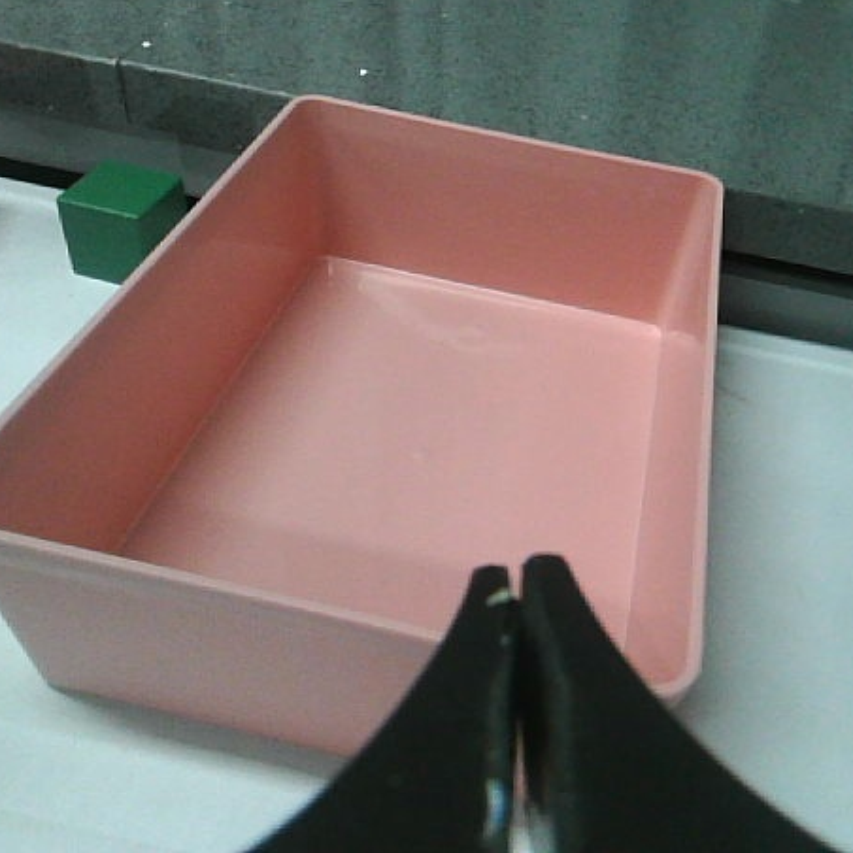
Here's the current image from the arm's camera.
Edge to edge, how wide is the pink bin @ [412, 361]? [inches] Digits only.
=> 9.4
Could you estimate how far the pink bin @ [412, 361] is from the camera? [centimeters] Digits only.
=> 50.9
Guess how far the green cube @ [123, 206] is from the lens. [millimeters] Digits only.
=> 509
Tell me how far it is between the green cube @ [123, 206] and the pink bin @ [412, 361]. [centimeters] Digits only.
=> 17.8
